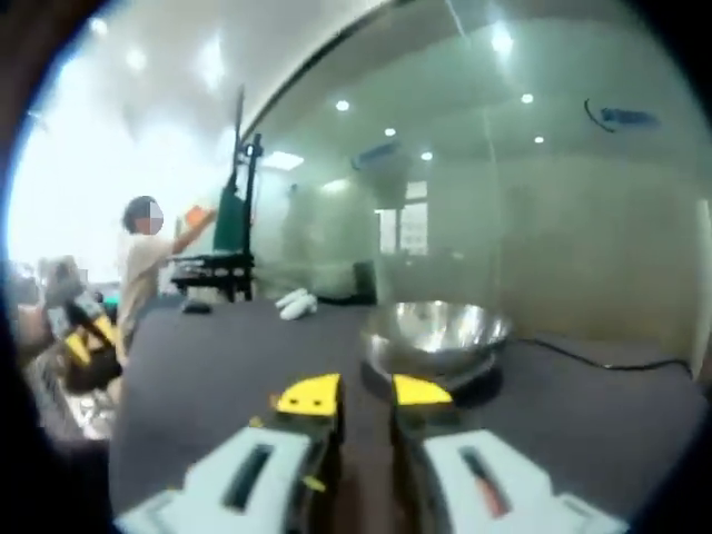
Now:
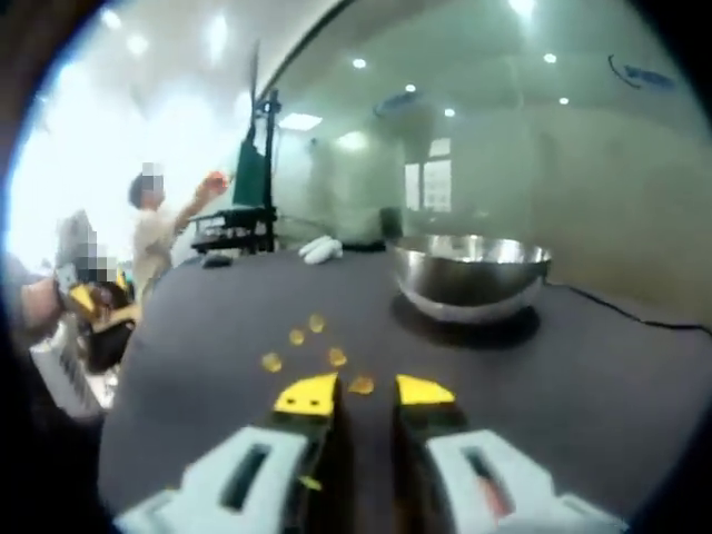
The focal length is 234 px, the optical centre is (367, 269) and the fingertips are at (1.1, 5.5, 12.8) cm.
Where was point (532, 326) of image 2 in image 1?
[498, 384]
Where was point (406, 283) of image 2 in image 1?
[369, 357]
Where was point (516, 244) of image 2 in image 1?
[479, 311]
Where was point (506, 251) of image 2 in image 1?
[467, 323]
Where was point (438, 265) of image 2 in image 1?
[404, 338]
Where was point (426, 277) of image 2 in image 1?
[390, 351]
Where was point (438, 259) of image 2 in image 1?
[404, 333]
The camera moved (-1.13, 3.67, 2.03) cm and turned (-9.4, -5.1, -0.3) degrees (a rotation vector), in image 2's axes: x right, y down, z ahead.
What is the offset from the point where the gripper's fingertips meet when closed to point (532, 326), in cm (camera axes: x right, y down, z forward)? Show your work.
In image 1: (498, 384)
Lens distortion: too large to triangulate
Depth by eye: about 23.1 cm
Right of the camera: about 20.3 cm
Down from the camera: about 7.0 cm
Offset = (right, down, depth) - fingertips = (20.3, 7.0, 23.1) - (1.1, 5.5, 12.8) = (19.2, 1.5, 10.3) cm
Between the fingers? no
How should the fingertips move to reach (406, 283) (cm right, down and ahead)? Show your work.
In image 1: (369, 357)
Lens distortion: too large to triangulate
Depth by eye: about 23.4 cm
Right of the camera = (x - centre x) * depth / focal length = (406 - 367) * 23.4 / 234 = 3.9 cm
Down from the camera = (y - centre y) * depth / focal length = (283 - 269) * 23.4 / 234 = 1.4 cm
Offset = (right, down, depth) - fingertips = (3.9, 1.4, 23.4) - (1.1, 5.5, 12.8) = (2.8, -4.1, 10.6) cm
Between the fingers? no
